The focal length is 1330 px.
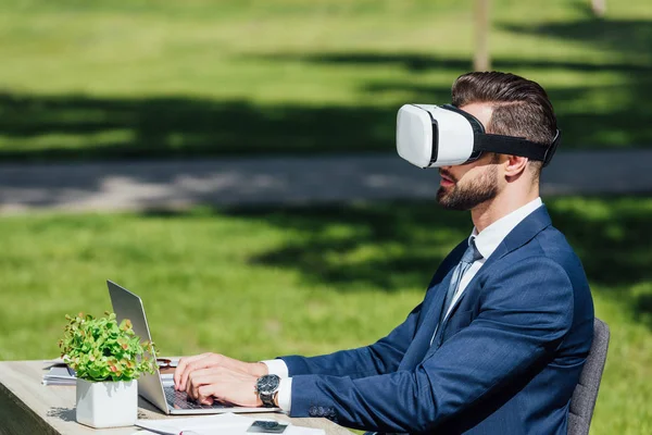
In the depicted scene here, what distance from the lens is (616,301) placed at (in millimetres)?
9570

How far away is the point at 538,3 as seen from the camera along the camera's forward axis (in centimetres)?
4612

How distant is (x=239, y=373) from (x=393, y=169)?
11739mm

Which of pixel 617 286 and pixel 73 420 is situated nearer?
pixel 73 420

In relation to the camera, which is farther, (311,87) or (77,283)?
(311,87)

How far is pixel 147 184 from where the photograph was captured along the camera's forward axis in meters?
14.2

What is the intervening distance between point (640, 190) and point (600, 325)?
10.3 m

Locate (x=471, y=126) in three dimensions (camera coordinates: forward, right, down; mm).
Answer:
(3586, 391, -245)

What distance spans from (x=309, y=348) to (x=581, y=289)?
15.9 feet

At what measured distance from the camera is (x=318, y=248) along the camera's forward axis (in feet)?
37.1

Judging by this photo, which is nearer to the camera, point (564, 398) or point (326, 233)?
point (564, 398)

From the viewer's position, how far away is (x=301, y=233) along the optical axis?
38.8ft

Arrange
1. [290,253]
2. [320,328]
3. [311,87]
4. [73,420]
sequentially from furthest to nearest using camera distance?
[311,87], [290,253], [320,328], [73,420]

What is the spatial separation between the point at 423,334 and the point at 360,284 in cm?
622

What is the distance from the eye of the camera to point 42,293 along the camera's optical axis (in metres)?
9.76

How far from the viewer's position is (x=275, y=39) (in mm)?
41031

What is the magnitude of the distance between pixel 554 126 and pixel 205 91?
23.7 metres

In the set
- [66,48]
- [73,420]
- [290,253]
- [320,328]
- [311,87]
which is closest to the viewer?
[73,420]

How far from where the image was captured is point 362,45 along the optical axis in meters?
39.1

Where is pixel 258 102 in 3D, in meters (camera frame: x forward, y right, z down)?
(24.44, -1.25, -2.11)

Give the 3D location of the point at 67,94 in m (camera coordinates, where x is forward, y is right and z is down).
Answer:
(26.28, -5.10, -2.44)

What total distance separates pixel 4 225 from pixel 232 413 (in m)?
8.85

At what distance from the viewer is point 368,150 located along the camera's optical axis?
1762cm
